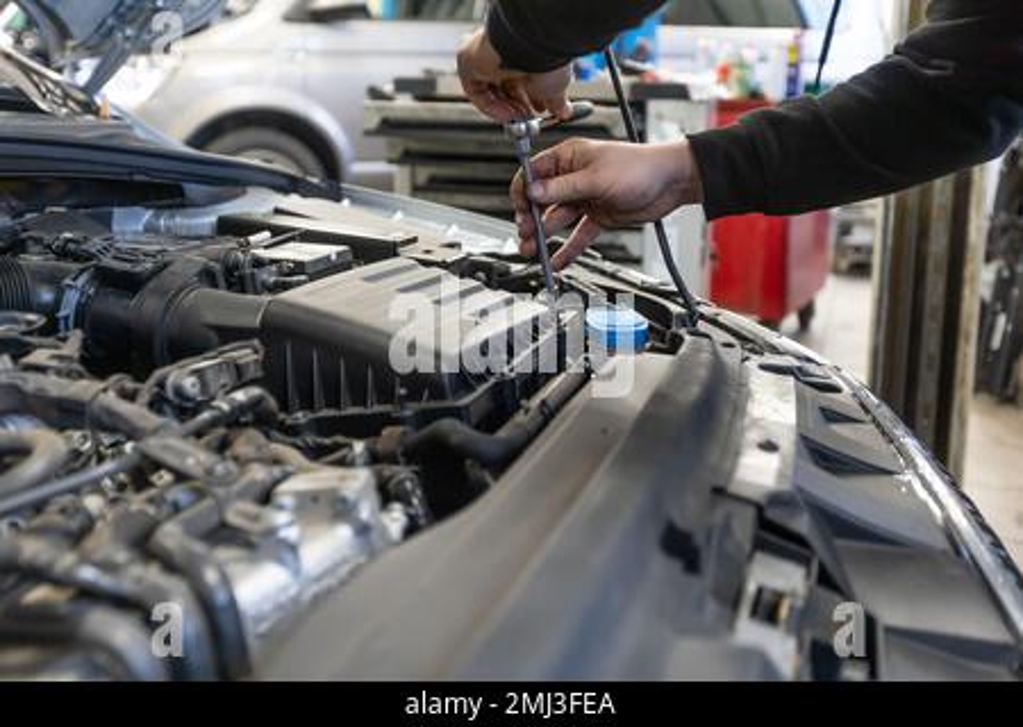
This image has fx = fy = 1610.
How long is the blue fluid reservoir cap? In centimetres, please. No need to be exact. Number only. -> 7
Estimate the distance from the camera to the blue fluid reservoir cap. In centimetres, please. No need to be exact. Number only. -> 187
Could a parallel gripper set to 1.6 centimetres close around the engine hose at (503, 437)? (Y/N) -> N
